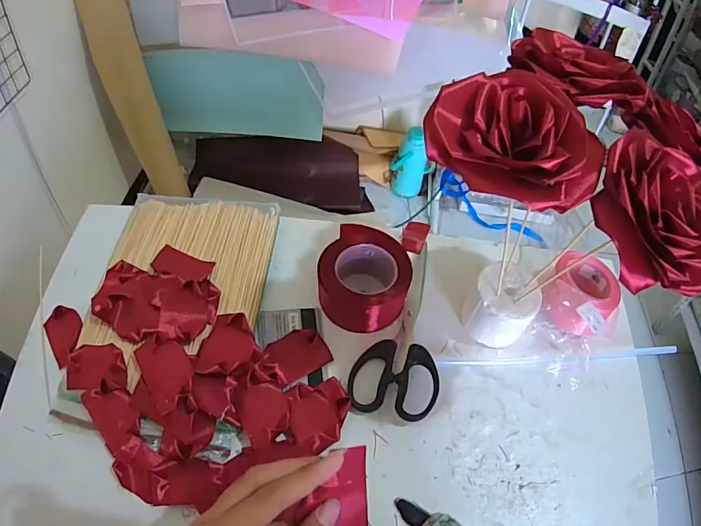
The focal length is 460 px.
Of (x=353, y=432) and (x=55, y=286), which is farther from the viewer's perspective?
(x=55, y=286)

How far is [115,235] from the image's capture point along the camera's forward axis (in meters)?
0.425

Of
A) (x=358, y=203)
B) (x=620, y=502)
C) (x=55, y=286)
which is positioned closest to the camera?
(x=620, y=502)

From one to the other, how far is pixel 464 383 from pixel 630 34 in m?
1.053

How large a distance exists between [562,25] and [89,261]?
1.303m

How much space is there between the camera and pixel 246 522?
17.6 cm

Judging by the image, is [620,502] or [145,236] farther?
[145,236]

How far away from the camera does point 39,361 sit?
1.101 feet

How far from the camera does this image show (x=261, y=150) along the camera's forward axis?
1409 millimetres

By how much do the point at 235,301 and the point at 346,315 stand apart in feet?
0.309

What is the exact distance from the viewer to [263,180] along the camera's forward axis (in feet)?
4.487

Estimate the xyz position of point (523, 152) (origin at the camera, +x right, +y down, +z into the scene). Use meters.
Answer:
(0.083, -0.054, 0.204)

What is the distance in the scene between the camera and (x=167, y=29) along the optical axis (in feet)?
3.236

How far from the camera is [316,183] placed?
1.412 metres

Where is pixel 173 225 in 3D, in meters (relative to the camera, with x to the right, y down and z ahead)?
(-0.169, -0.038, 0.413)

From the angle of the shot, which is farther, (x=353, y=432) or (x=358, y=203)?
(x=358, y=203)

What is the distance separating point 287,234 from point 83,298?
0.688 feet

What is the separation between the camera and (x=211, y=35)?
992mm

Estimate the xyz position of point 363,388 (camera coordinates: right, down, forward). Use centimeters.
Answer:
(1.1, 9.8, 34.5)

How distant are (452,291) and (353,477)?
0.239 m

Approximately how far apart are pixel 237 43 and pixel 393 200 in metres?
0.693

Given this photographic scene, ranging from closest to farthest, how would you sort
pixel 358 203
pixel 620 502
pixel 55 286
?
1. pixel 620 502
2. pixel 55 286
3. pixel 358 203

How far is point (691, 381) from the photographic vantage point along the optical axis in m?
1.021
